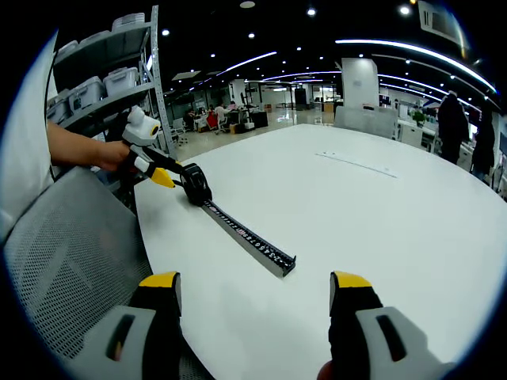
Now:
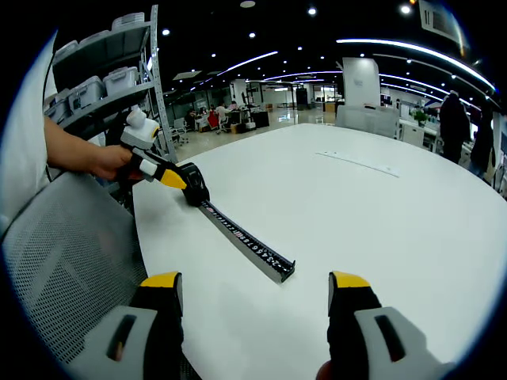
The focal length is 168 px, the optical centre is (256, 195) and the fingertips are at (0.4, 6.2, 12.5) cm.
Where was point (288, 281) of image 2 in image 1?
[289, 276]
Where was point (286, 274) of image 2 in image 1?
[287, 269]
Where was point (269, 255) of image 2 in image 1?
[271, 251]
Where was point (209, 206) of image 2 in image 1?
[212, 205]
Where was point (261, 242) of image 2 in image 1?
[263, 239]
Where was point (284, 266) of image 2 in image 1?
[285, 261]
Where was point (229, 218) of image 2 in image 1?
[232, 217]
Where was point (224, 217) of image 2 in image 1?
[227, 216]
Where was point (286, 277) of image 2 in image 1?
[287, 272]
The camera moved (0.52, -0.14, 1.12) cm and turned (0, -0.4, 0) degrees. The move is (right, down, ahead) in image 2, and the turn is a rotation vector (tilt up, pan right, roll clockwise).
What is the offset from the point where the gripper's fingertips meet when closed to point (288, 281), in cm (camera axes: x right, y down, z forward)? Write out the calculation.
In image 1: (289, 276)
Lens distortion: too large to triangulate
Estimated depth ≈ 18.6 cm
Right of the camera ≈ 4.0 cm
Down from the camera ≈ 10.7 cm
From the fingertips = (right, down, depth) - fingertips = (4.0, 10.7, 18.6) - (0.4, 6.2, 12.5) = (3.6, 4.5, 6.1) cm
Would closing now pinch that exact spot? no
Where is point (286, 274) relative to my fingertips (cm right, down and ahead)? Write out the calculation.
In image 1: (287, 269)
Lens distortion: small
Without the rotation = (287, 269) rotated by (0, 0.4, 0) degrees = (288, 269)
Disparity in y = 269 - 274 = -5 px, too small to triangulate
Estimated depth ≈ 18.2 cm
Right of the camera ≈ 3.6 cm
Down from the camera ≈ 9.4 cm
From the fingertips = (right, down, depth) - fingertips = (3.6, 9.4, 18.2) - (0.4, 6.2, 12.5) = (3.2, 3.2, 5.7) cm
Would closing now pinch that exact spot? no
